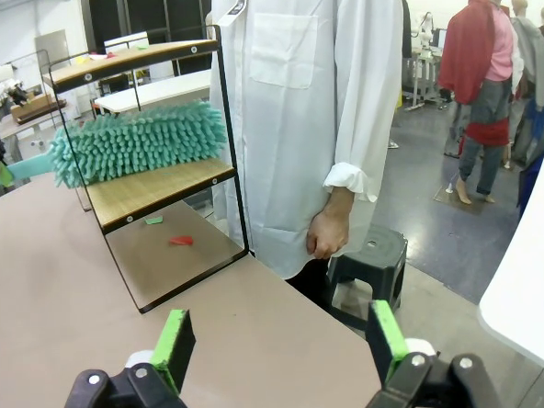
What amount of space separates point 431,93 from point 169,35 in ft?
16.722

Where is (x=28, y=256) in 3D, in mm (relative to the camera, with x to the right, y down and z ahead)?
(-531, 111, 579)

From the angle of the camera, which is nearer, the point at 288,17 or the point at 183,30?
the point at 288,17

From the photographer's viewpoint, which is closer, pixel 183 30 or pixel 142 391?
pixel 142 391

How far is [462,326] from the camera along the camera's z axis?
1.261 meters

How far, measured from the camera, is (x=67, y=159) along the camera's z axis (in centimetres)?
43.7

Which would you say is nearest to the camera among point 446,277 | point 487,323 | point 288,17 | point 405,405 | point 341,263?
point 405,405

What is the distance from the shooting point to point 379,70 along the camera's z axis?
1.638 ft

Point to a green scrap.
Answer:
(154, 221)

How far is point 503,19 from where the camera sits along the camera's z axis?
1.520 metres

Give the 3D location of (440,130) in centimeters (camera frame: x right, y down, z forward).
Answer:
(190.9, -85.0, 336.3)

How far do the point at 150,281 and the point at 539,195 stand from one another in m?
0.925

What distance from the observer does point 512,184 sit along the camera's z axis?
2.306 meters

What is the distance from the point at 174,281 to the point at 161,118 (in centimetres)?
26.1

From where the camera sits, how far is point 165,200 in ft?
1.364

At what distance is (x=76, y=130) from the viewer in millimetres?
446

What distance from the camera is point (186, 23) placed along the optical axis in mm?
6209

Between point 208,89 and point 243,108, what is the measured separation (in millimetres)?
1435
